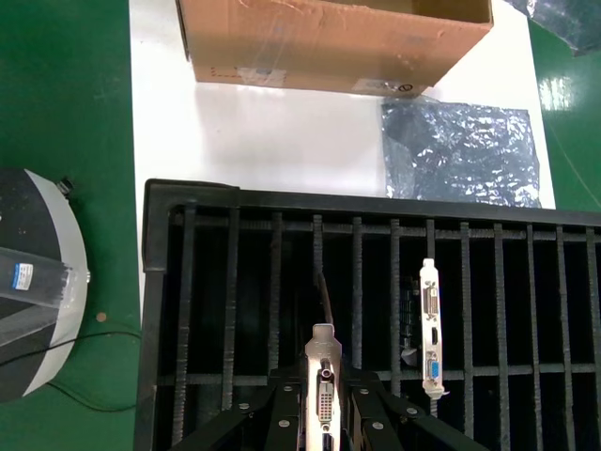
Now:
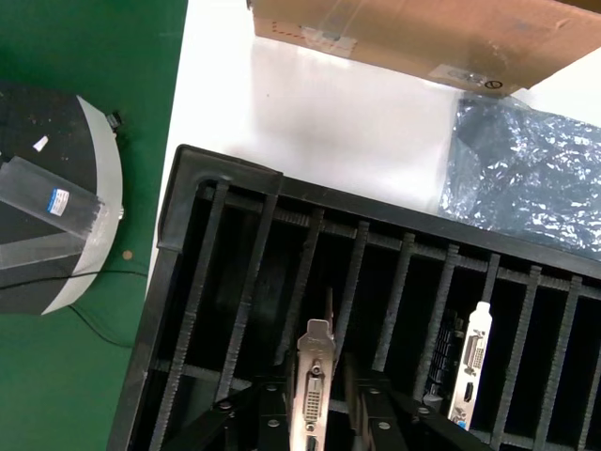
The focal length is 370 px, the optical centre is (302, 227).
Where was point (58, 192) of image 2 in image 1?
[21, 266]
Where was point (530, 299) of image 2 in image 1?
[465, 250]
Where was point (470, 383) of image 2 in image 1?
[433, 328]
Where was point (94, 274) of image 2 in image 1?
[71, 342]
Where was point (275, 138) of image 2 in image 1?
[227, 166]
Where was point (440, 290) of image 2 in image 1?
[393, 259]
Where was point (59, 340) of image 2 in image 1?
[43, 422]
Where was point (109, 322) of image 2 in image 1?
[94, 390]
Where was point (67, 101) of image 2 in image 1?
[15, 176]
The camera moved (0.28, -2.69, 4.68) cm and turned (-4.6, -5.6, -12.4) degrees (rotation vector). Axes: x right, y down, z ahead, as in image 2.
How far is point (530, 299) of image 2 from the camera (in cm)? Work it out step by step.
In image 1: (465, 250)
Lens distortion: small
Without the rotation = (465, 250) rotated by (4.6, 5.6, 12.4) degrees = (503, 261)
Disparity in y = 261 - 299 = -38 px
Pixels from centre = 261 - 227 = 34 px
Depth = (focal length * move down - pixels from centre * move ahead) / disparity = (370 * (-2.69) - 34 * 4.68) / (-38) = (-995.3 - 159.12) / (-38) = -1154.42 / (-38) = 30.4 cm
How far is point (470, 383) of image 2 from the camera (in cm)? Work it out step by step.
In image 1: (433, 328)
Lens distortion: small
Without the rotation = (433, 328) rotated by (4.6, 5.6, 12.4) degrees = (449, 330)
Disparity in y = 330 - 383 = -53 px
Pixels from centre = 330 - 227 = 103 px
Depth = (focal length * move down - pixels from centre * move ahead) / disparity = (370 * (-2.69) - 103 * 4.68) / (-53) = (-995.3 - 482.04) / (-53) = -1477.34 / (-53) = 27.9 cm
